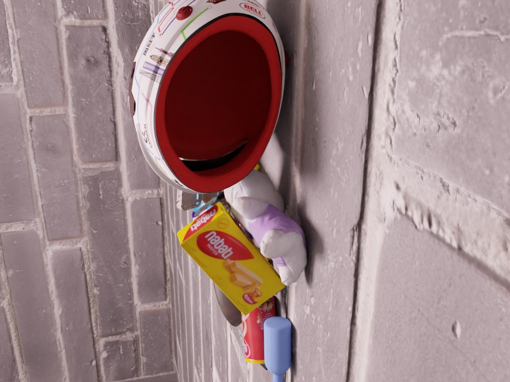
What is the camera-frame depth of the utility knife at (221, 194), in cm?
89.0
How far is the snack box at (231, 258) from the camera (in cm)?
85.7
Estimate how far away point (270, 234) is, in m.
0.762
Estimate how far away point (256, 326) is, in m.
0.922
